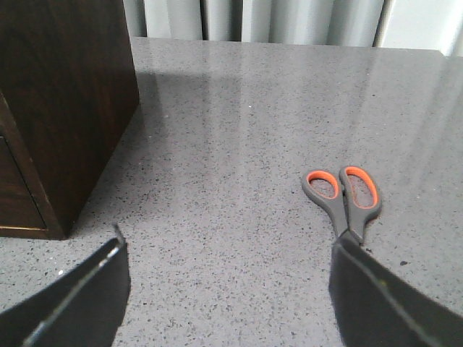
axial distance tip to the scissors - 7.6 in
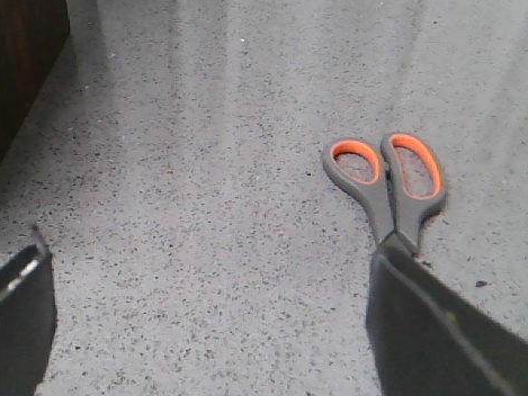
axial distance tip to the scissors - 7.8 in
